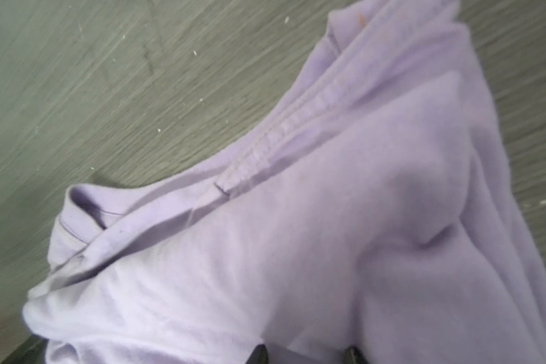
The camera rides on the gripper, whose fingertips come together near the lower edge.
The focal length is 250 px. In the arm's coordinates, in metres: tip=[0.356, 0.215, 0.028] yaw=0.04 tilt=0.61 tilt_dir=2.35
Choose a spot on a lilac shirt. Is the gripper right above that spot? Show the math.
Lilac shirt: pixel (144, 300)
Where the gripper would land: (304, 360)
Offset right in the image ≈ -0.075 m
Offset up in the image ≈ 0.015 m
Image right, in the arm's axes = (cos(yaw), sin(yaw)) = (cos(0.04), sin(0.04)) = (0.999, 0.040)
Image up, in the arm's axes = (-sin(yaw), cos(yaw)) = (-0.040, 0.999)
Move = offset right * image right + offset up * image up = -0.075 * (0.999, 0.040) + 0.015 * (-0.040, 0.999) = (-0.076, 0.012) m
Goal = tip + move = (0.356, 0.215) + (-0.076, 0.012) = (0.280, 0.227) m
Length of the move = sqrt((-0.076)^2 + 0.012^2) = 0.077 m
Lined up (within 0.02 m)? 0.077 >= 0.02, so no
